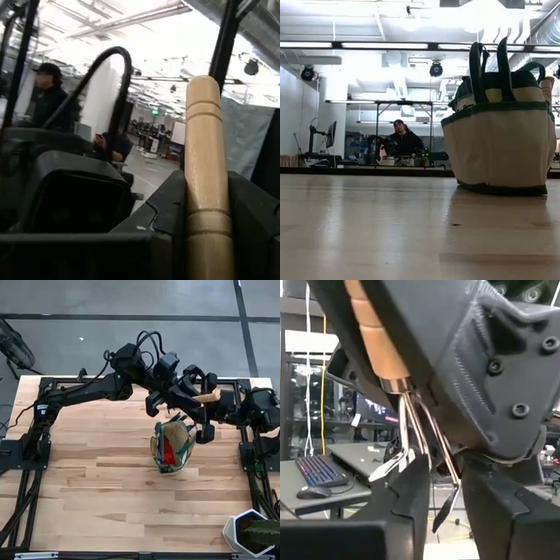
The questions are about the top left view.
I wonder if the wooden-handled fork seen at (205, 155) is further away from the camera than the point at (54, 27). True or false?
false
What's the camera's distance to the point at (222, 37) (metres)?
approx. 0.506 metres
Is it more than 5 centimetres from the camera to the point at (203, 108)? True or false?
true
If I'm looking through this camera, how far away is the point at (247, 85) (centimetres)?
approx. 374.2 centimetres
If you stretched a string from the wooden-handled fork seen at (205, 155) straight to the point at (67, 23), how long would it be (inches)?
approx. 214.8 inches
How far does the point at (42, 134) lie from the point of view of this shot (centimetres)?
approx. 20.3 centimetres
